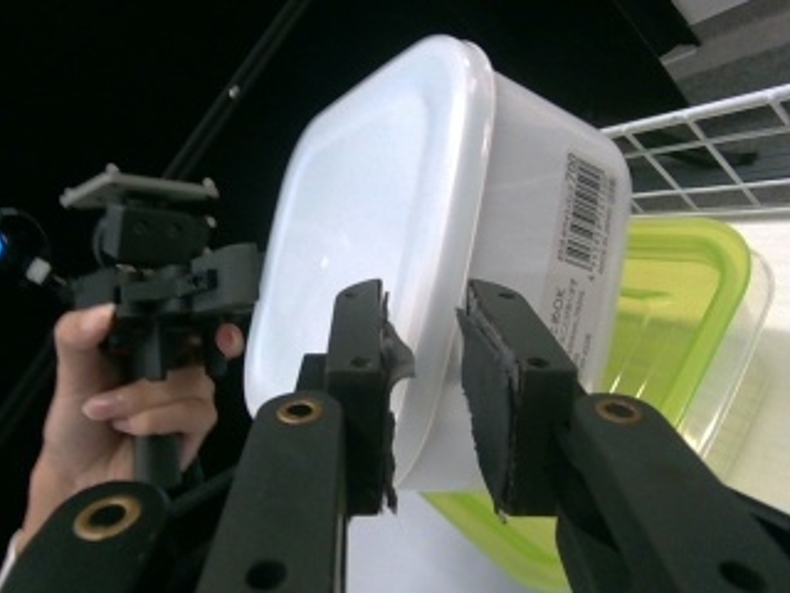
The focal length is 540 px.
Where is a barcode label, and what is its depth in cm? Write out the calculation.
Pixel: (588, 186)
Opposite edges: (580, 267), (590, 164)
Apparent span = sqrt((590 - 580)^2 + (267 - 164)^2) = 103 px
True span: about 2.5 cm
Distance from the camera = focal length * true span / apparent span = 540 * 2.5 / 103 = 13.1 cm
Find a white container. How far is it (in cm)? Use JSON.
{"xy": [455, 184], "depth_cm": 10.1}
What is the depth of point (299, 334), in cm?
18.3
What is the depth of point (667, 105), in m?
1.23
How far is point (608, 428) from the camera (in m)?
0.06
